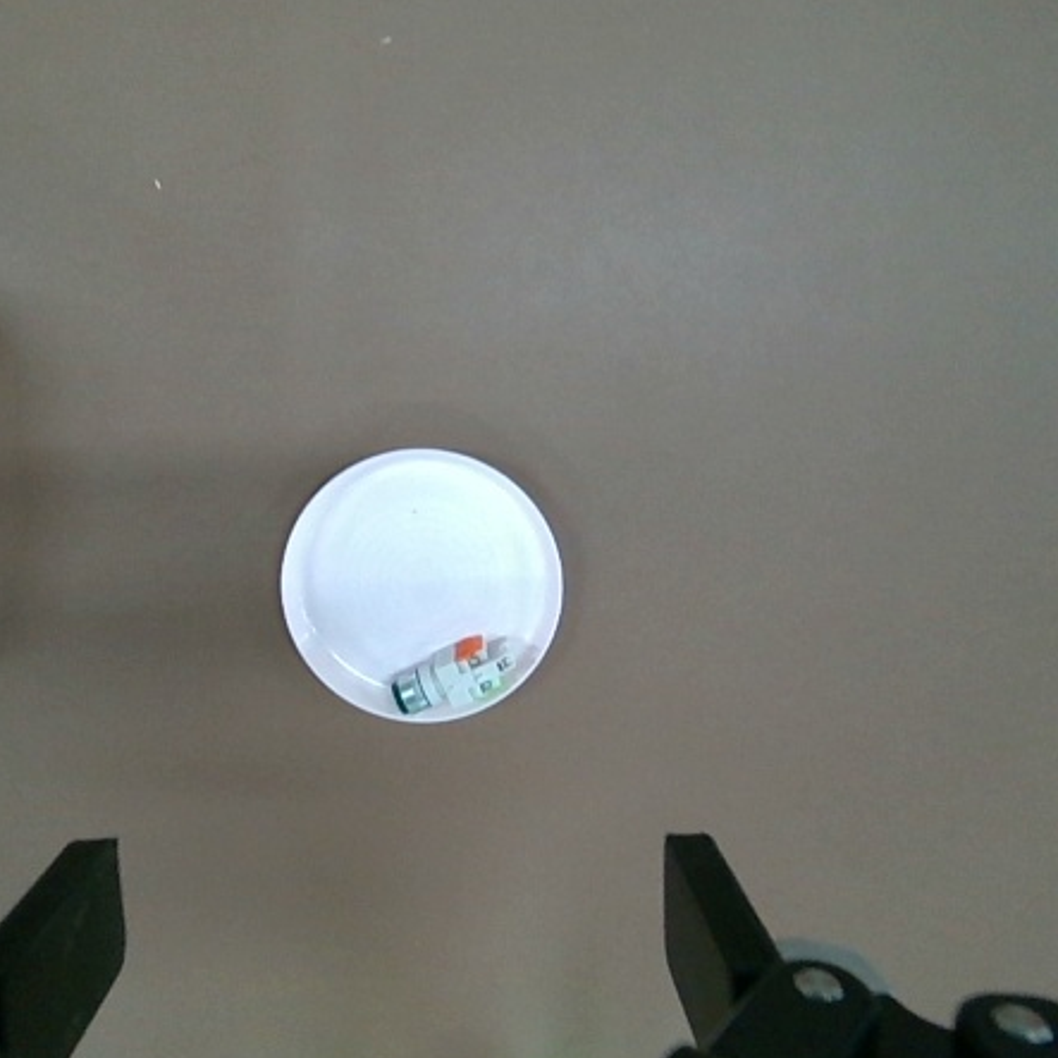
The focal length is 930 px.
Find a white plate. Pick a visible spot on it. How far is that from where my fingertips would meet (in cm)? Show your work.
Where the fingertips would meet: at (394, 853), depth ≈ 16.4 cm
White plate: at (419, 550), depth ≈ 61.1 cm
Ahead = object depth - fingertip depth = 61.1 - 16.4 = 44.7 cm
Right of the fingertips ≈ -1.3 cm
Down from the fingertips ≈ -3.8 cm
Distance = √(ahead² + right² + down²) = √(44.7² + (-1.3)² + (-3.8)²) = 44.9 cm
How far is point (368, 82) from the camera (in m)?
0.565
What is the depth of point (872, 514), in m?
0.607
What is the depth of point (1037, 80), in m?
0.557
